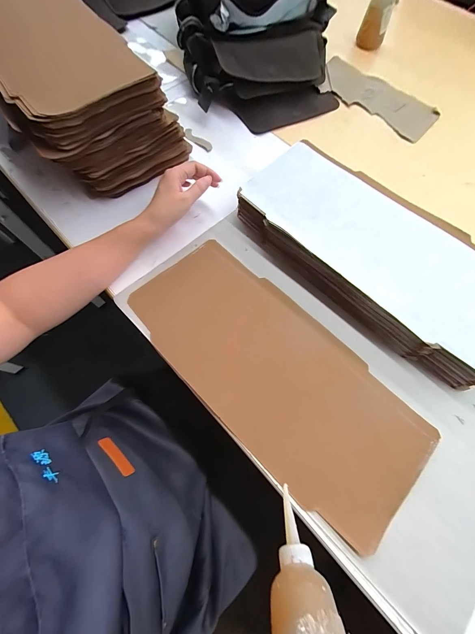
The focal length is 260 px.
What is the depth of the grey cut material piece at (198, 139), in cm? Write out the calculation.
Edges: (184, 131), (212, 149)
Physical size ≈ 6.8 cm
Size in pixels = √((212 − 184)² + (149 − 131)²) = 33 px
Depth = focal length × physical size / size in pixels = 260 × 6.8 / 33 = 53.6 cm
